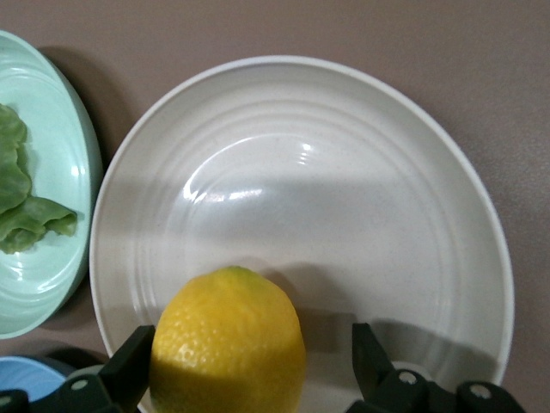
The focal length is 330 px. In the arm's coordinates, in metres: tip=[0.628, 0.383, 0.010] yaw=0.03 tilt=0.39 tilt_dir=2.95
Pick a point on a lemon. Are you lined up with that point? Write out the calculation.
Lemon: at (229, 345)
Spot straight below the gripper: (255, 329)
Gap right in the picture ≈ 0.010 m (as if seen from straight overhead; perspective puts the point's pixel left of the landing spot)
Gap up in the picture ≈ 0.013 m (as if seen from straight overhead; perspective puts the point's pixel below the landing spot)
Picture right, in the arm's axes = (cos(yaw), sin(yaw)) = (cos(0.03), sin(0.03)) = (1.000, 0.030)
Picture up, in the arm's axes = (-sin(yaw), cos(yaw)) = (-0.030, 1.000)
Move = gap right · picture right + gap up · picture up = 0.010 · (1.000, 0.030) + 0.013 · (-0.030, 1.000) = (0.010, 0.013) m
New position = tip + move = (0.628, 0.383) + (0.010, 0.013) = (0.638, 0.396) m
Distance to move = √(0.010² + 0.013²) = 0.016 m
Lined up (within 0.02 m)? 0.016 < 0.02, so yes
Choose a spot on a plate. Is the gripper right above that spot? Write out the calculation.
Plate: at (344, 216)
Spot straight below the gripper: (255, 329)
Gap right in the picture ≈ 0.042 m
Gap up in the picture ≈ 0.056 m
Picture right, in the arm's axes = (cos(yaw), sin(yaw)) = (cos(0.03), sin(0.03)) = (1.000, 0.030)
Picture up, in the arm's axes = (-sin(yaw), cos(yaw)) = (-0.030, 1.000)
Move = gap right · picture right + gap up · picture up = 0.042 · (1.000, 0.030) + 0.056 · (-0.030, 1.000) = (0.040, 0.057) m
New position = tip + move = (0.628, 0.383) + (0.040, 0.057) = (0.668, 0.440) m
Distance to move = √(0.040² + 0.057²) = 0.070 m
Lined up (within 0.02 m)? 0.070 ≥ 0.02, so no
